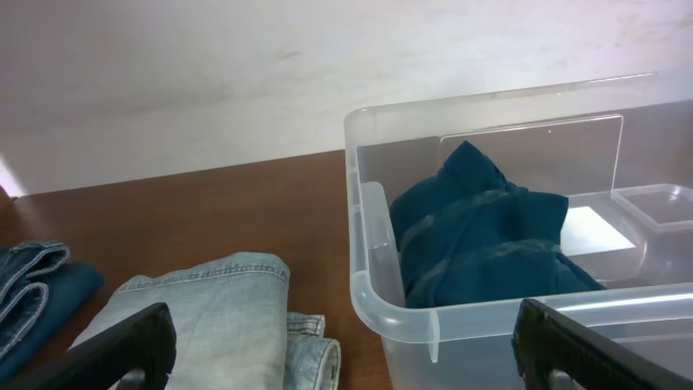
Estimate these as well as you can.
Q1. To back off from the garment at [487, 238], should the gripper slide right or left?
A1. left

Q2. Where the garment at [487, 238] currently is, that's where the container at [374, 293] should go; what's the move in the camera's left/right, up/down and forward/back directions? [mm] No need to be exact. Count right and down and forward as positive.
A2. (95, -8, 121)

